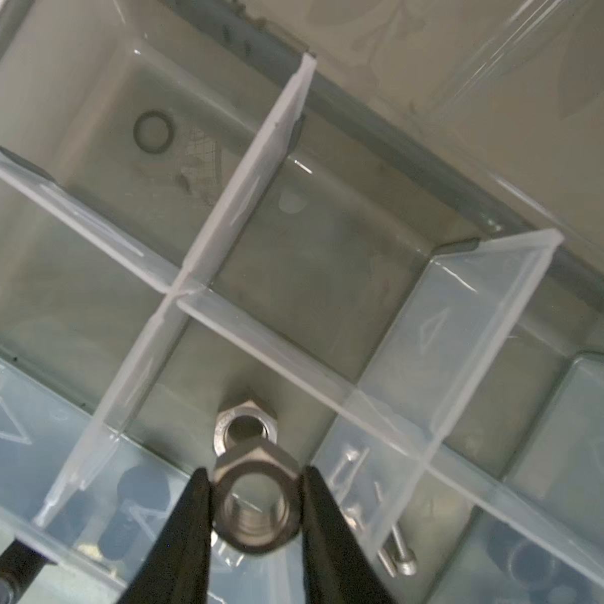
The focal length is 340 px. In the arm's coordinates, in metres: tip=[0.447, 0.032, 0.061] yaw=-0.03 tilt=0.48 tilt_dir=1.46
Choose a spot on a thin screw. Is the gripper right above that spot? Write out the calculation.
Thin screw: at (403, 552)
Spot straight below the gripper: (249, 434)
Error right in the picture ≈ 0.063 m
Error up in the picture ≈ -0.049 m
Picture right, in the arm's axes = (cos(yaw), sin(yaw)) = (cos(-0.03), sin(-0.03)) = (1.000, -0.030)
Picture up, in the arm's axes = (-sin(yaw), cos(yaw)) = (0.030, 1.000)
Move = error right × picture right + error up × picture up = 0.063 × (1.000, -0.030) + (-0.049) × (0.030, 1.000) = (0.062, -0.051) m
New position = tip + move = (0.447, 0.032) + (0.062, -0.051) = (0.509, -0.019) m
Distance to move = √(0.062² + (-0.051)²) = 0.080 m
Lined up (within 0.02 m)? 0.080 ≥ 0.02, so no
